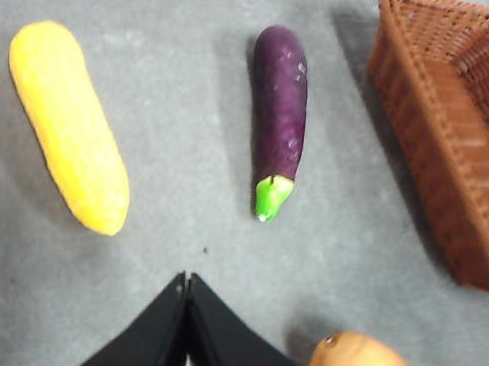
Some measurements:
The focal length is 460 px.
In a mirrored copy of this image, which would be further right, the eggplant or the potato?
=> the eggplant
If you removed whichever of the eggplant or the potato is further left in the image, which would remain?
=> the potato
